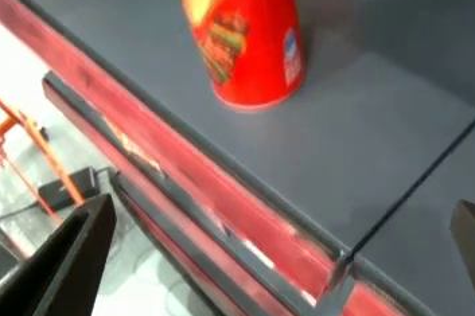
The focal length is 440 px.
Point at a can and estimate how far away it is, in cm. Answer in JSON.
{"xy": [240, 14], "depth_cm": 22.3}
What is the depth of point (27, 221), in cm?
156.7
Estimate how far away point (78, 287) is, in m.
0.10
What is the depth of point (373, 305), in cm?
23.1
